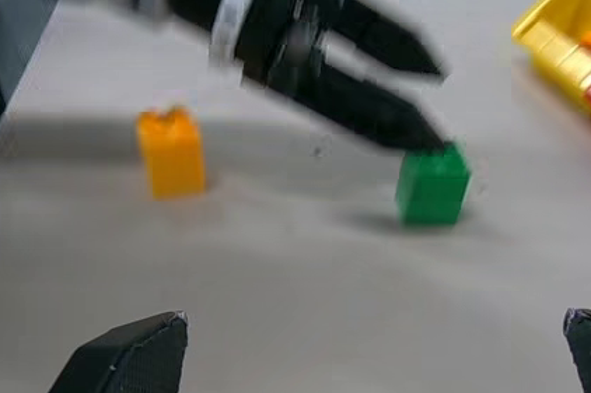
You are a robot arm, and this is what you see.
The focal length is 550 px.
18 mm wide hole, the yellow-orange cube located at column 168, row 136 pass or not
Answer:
Nope.
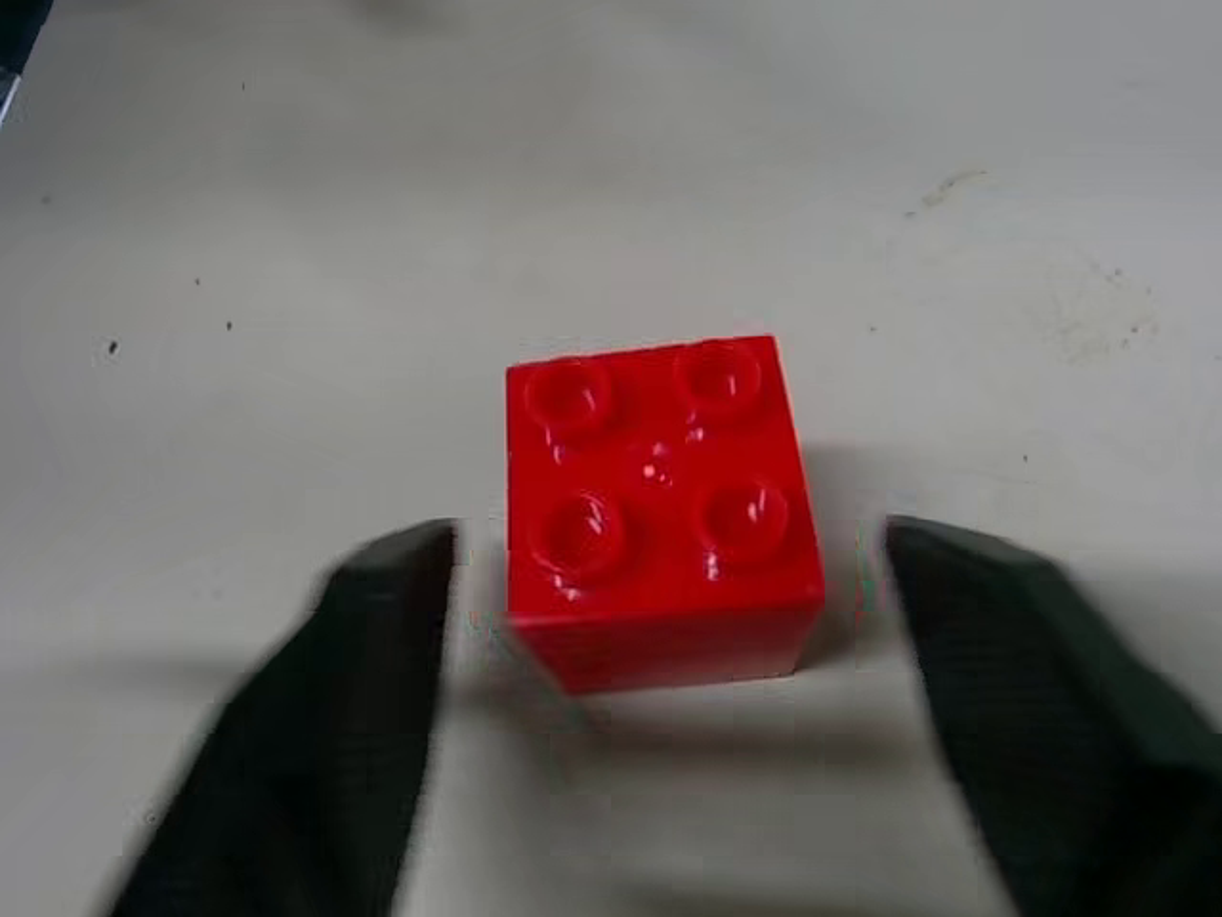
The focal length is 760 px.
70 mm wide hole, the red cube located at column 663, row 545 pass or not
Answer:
Yep.
